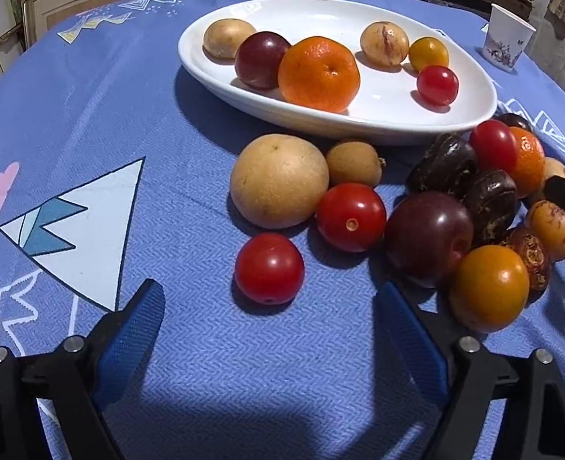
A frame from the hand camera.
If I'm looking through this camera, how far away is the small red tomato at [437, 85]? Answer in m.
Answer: around 0.171 metres
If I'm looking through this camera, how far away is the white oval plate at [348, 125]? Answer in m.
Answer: around 0.125 metres
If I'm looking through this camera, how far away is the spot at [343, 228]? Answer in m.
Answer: around 0.114 metres
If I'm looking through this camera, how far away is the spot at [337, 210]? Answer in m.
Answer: around 0.115 metres
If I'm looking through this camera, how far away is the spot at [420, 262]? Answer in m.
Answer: around 0.104 metres
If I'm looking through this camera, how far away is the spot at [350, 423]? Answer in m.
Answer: around 0.094 metres
